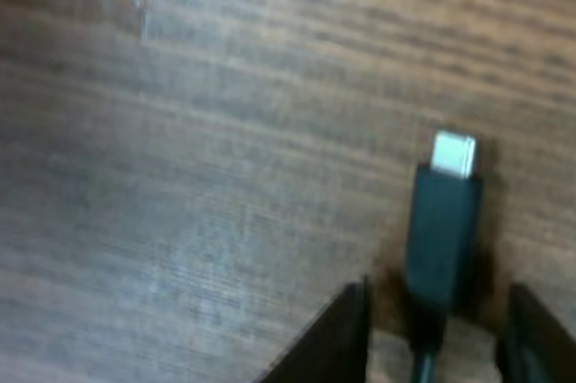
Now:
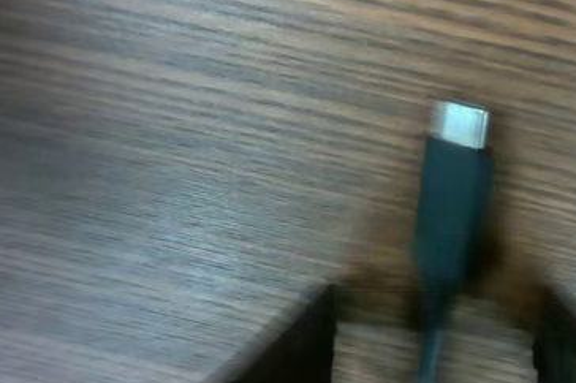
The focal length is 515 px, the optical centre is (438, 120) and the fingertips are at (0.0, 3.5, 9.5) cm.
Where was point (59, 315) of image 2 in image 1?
[70, 345]
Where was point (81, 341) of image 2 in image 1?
[89, 372]
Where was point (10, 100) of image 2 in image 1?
[44, 133]
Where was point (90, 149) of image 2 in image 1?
[117, 182]
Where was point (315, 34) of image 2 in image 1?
[334, 80]
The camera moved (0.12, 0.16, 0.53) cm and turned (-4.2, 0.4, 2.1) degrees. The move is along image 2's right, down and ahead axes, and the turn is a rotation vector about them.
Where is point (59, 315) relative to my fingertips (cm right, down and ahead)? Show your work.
Match in image 1: (70, 345)
Lens distortion: small
Corrected for the turn = (70, 345) rotated by (4.2, -0.4, -2.1) degrees = (83, 315)
Shift in x = 83 − 59 = 24 px
Pixels from centre = 83 − 438 = -355 px
Depth = (focal length × move right − pixels from centre × move ahead) / shift = (515 × 0.12 − (-355) × 0.53) / 24 = (61.8 − (-188.15)) / 24 = 249.95 / 24 = 10.4 cm
Right of the camera ≈ -7.8 cm
Down from the camera ≈ 4.0 cm
Offset = (right, down, depth) − fingertips = (-7.8, 4.0, 10.4) − (0.0, 3.5, 9.5) = (-7.8, 0.5, 0.9) cm
Between the fingers? no
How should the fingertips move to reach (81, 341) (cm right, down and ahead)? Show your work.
Match in image 1: (89, 372)
Lens distortion: small
Corrected for the turn = (89, 372) rotated by (4.2, -0.4, -2.1) degrees = (104, 340)
Shift in x = 104 − 81 = 23 px
Pixels from centre = 104 − 438 = -334 px
Depth = (focal length × move right − pixels from centre × move ahead) / shift = (515 × 0.12 − (-334) × 0.53) / 23 = (61.8 − (-177.02)) / 23 = 238.82 / 23 = 10.4 cm
Right of the camera = (x − centre x) × depth / focal length = (81 − 438) × 10.4 / 515 = -7.2 cm
Down from the camera = (y − centre y) × depth / focal length = (341 − 120) × 10.4 / 515 = 4.5 cm
Offset = (right, down, depth) − fingertips = (-7.2, 4.5, 10.4) − (0.0, 3.5, 9.5) = (-7.2, 1.0, 0.9) cm
Between the fingers? no
